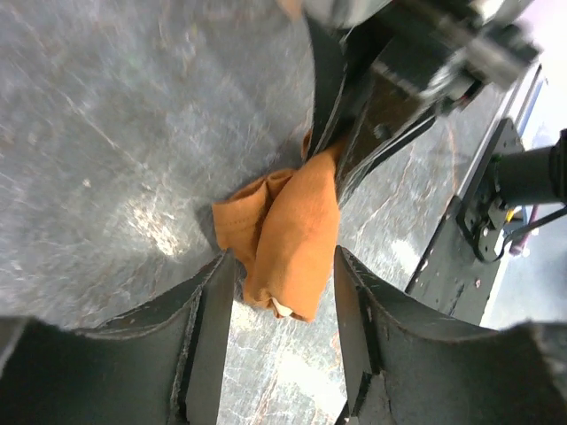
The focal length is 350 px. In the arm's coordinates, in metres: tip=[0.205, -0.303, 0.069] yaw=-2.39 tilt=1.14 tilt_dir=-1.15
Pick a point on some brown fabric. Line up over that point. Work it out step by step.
Brown fabric: at (278, 223)
Going straight down, the gripper lands at: (258, 258)
Offset right in the picture ≈ 0.011 m
Offset up in the picture ≈ 0.017 m
Picture right, in the arm's axes = (cos(yaw), sin(yaw)) = (cos(-2.39), sin(-2.39)) = (-0.731, -0.683)
Picture up, in the arm's axes = (-sin(yaw), cos(yaw)) = (0.683, -0.731)
Move = offset right × picture right + offset up × picture up = 0.011 × (-0.731, -0.683) + 0.017 × (0.683, -0.731) = (0.004, -0.020) m
New position = tip + move = (0.205, -0.303) + (0.004, -0.020) = (0.209, -0.323) m
Length of the move = √(0.004² + (-0.020)²) = 0.02040 m
Lined up before the move (within 0.02 m)? 0.02040 ≥ 0.02, so no
